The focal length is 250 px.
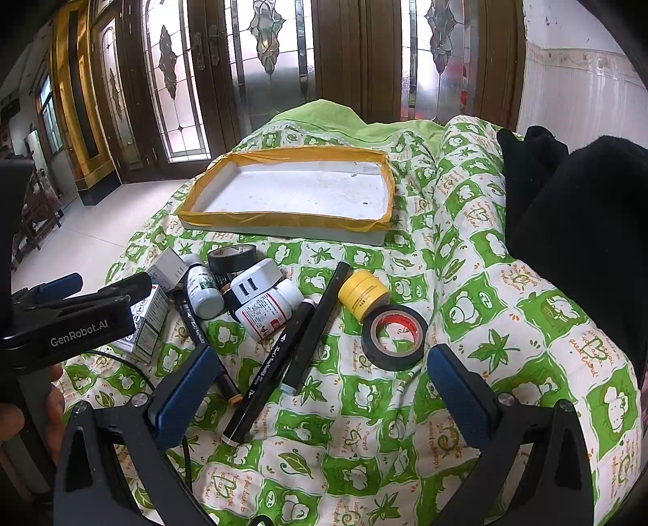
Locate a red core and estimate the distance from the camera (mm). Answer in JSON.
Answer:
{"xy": [394, 332], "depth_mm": 221}

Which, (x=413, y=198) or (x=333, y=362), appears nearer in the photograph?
(x=333, y=362)

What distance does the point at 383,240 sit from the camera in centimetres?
28.5

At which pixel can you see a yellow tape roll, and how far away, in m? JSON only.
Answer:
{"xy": [363, 293], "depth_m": 0.213}

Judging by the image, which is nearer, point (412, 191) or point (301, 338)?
point (301, 338)

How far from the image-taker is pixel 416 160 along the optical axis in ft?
1.235

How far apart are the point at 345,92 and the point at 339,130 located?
2.365 ft

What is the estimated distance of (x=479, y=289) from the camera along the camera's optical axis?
5.65 inches

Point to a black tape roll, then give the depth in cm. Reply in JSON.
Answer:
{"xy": [232, 259], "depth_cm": 25.1}

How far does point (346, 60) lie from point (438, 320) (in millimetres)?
1220

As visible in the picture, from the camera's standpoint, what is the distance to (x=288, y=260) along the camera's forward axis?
0.939ft

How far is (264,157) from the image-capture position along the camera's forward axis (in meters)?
0.422

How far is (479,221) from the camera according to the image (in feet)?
0.585

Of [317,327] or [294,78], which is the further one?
[294,78]

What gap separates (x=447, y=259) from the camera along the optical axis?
196 millimetres

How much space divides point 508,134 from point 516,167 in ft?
0.255

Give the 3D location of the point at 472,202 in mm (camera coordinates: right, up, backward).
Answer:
(136, 64, -192)

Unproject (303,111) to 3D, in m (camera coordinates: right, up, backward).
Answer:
(-0.047, 0.376, -0.492)

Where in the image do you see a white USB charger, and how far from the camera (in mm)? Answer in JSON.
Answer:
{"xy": [253, 285], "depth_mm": 223}

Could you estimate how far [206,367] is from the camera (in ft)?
0.295

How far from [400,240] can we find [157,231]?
13.49 inches
